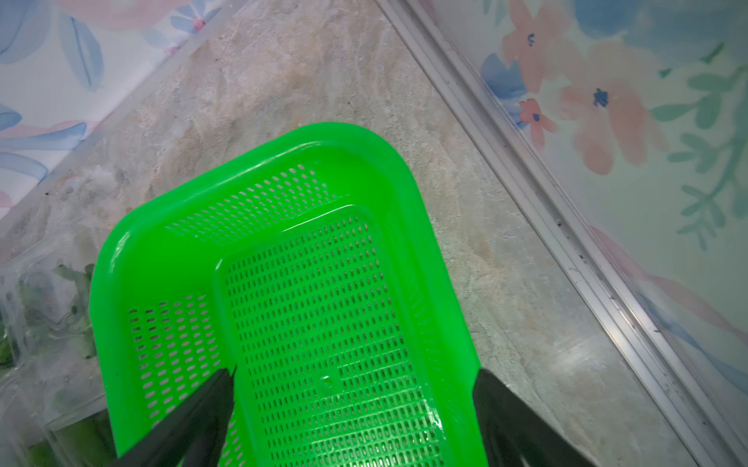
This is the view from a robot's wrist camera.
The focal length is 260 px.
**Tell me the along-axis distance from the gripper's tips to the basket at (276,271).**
0.169 meters

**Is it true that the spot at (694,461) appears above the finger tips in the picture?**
no

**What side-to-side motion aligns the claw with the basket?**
left 0.090 meters

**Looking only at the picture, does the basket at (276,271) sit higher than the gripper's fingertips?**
yes

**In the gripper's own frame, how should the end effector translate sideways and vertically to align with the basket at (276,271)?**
left 0.090 meters, down 0.070 meters

